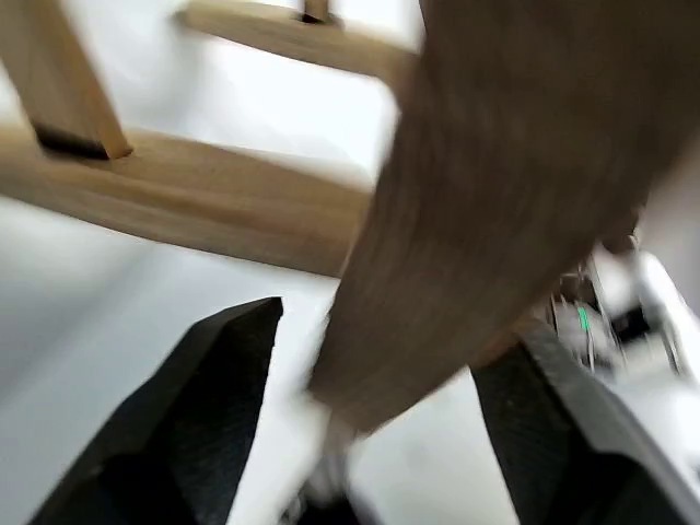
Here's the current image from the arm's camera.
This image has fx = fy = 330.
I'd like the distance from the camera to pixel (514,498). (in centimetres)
7.0 cm
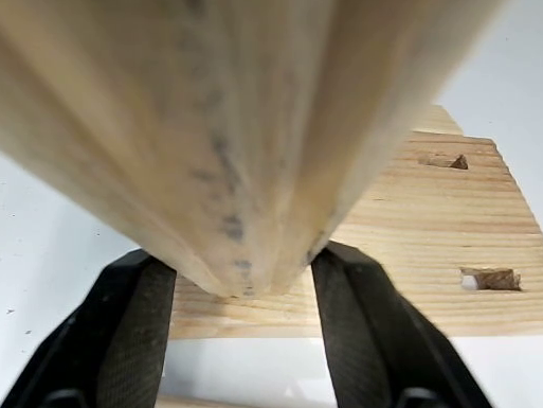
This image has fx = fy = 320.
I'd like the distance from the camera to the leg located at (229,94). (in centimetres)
4.1 cm
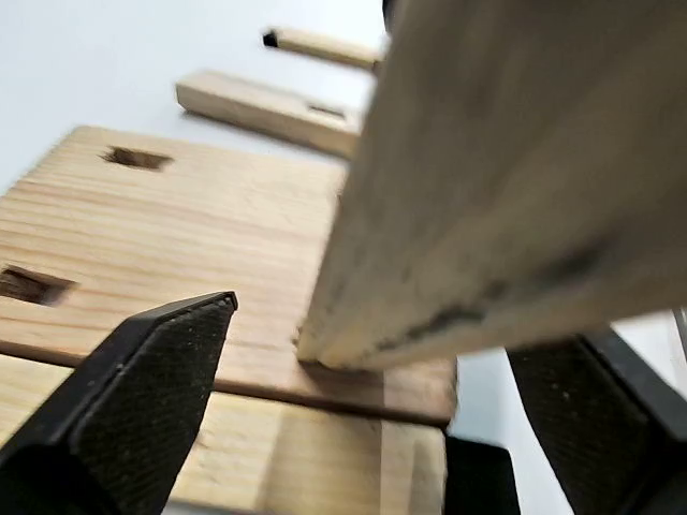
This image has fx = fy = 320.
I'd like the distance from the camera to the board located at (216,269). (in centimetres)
13.8 cm
